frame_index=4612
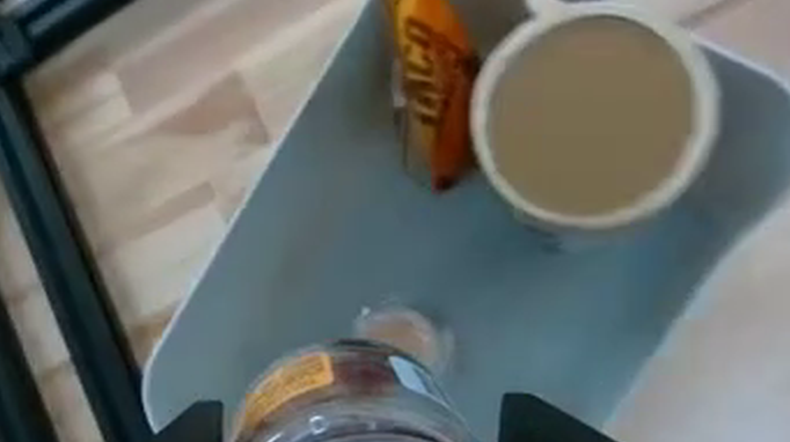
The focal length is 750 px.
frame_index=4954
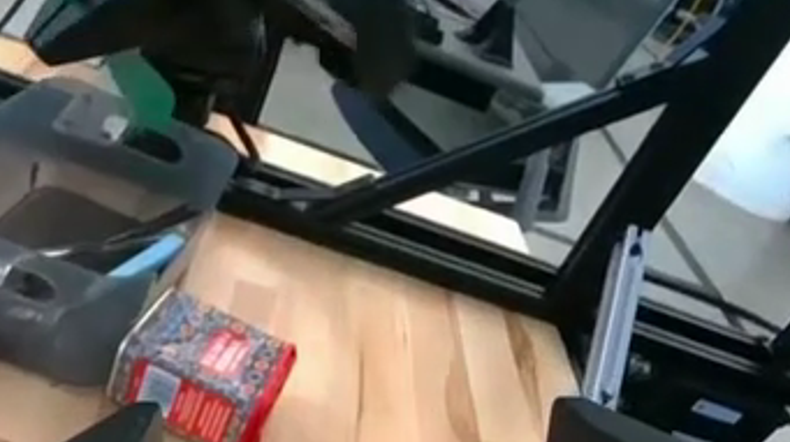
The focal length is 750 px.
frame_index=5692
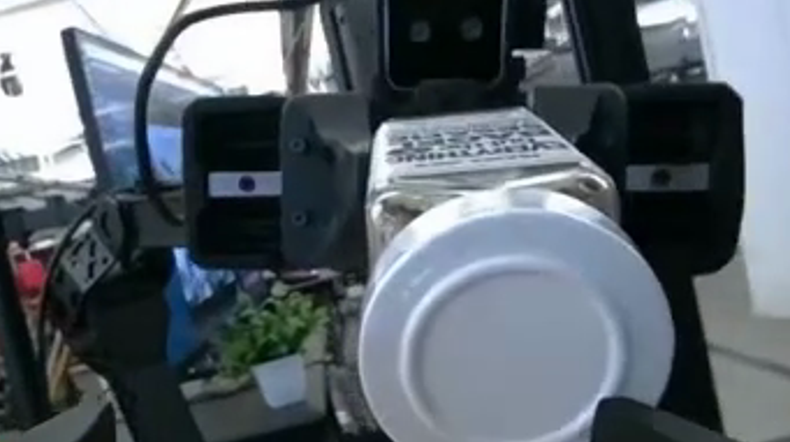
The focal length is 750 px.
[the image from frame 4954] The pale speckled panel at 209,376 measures 8.2cm across.
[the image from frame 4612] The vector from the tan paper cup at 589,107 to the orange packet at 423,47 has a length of 5.2cm.
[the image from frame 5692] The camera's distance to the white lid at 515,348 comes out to 10.3cm.
